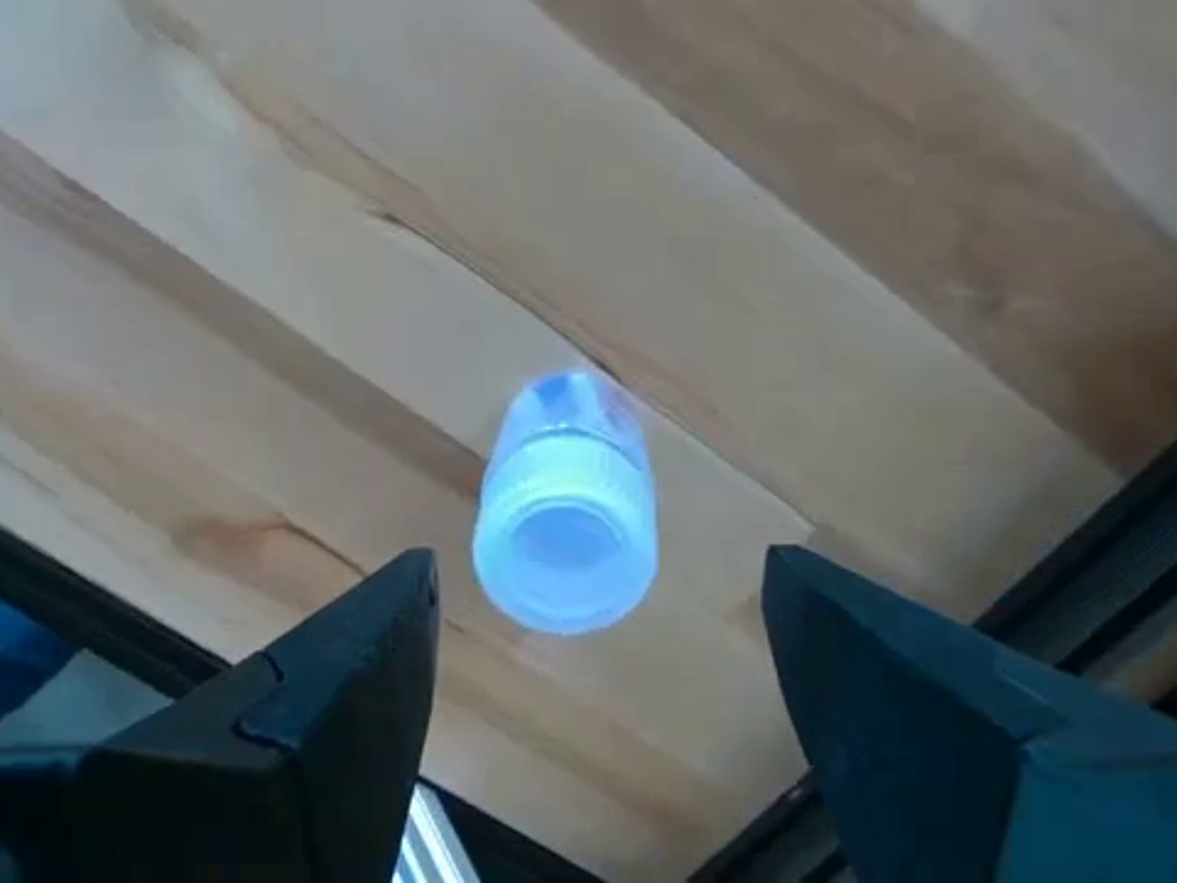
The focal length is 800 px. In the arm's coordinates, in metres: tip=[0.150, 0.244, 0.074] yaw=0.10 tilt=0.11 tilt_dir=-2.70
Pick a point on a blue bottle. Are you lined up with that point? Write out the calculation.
Blue bottle: at (567, 501)
Where the gripper would land: (616, 487)
Gap right in the picture ≈ -0.008 m
Gap up in the picture ≈ -0.002 m
Picture right, in the arm's axes = (cos(yaw), sin(yaw)) = (cos(0.10), sin(0.10)) = (0.995, 0.100)
Picture up, in the arm's axes = (-sin(yaw), cos(yaw)) = (-0.100, 0.995)
Move = gap right × picture right + gap up × picture up = -0.008 × (0.995, 0.100) + (-0.002) × (-0.100, 0.995) = (-0.008, -0.003) m
Target = tip + move = (0.150, 0.244) + (-0.008, -0.003) = (0.142, 0.241) m
Distance to move = √((-0.008)² + (-0.003)²) = 0.009 m
Lined up (within 0.02 m)? 0.009 < 0.02, so yes
